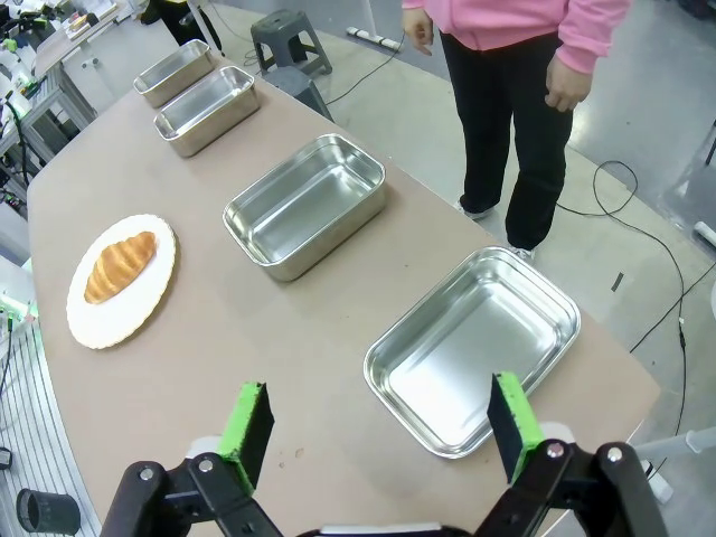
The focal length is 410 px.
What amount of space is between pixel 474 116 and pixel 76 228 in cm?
103.7

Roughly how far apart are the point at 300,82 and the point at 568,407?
1491mm

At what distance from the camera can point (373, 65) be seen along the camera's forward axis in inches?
86.62

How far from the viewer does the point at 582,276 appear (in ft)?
4.30

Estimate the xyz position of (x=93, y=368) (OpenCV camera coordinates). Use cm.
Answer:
(-37.3, 12.9, 47.3)

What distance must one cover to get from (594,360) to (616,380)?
33 mm

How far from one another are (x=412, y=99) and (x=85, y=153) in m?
1.66

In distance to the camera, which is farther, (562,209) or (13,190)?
(13,190)

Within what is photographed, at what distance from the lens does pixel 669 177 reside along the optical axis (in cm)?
142.1

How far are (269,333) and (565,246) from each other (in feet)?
4.27

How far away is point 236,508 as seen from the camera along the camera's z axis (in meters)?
0.08

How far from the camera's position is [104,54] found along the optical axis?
345.4 centimetres

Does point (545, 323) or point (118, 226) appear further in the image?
point (118, 226)

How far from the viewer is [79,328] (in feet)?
1.62

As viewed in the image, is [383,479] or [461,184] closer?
[383,479]

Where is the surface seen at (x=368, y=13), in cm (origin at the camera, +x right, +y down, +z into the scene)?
(7.1, -188.8, 248.2)

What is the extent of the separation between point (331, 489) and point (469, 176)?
1.22 metres

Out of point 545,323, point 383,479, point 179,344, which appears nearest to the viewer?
point 383,479

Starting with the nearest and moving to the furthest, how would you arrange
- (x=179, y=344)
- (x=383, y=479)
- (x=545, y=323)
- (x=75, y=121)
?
(x=383, y=479) → (x=545, y=323) → (x=179, y=344) → (x=75, y=121)

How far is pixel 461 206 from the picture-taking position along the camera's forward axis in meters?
1.55

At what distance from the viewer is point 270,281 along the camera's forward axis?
47.9 centimetres

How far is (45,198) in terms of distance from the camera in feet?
2.38

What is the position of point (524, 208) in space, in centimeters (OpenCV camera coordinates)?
(51.3, -21.1, 117.2)
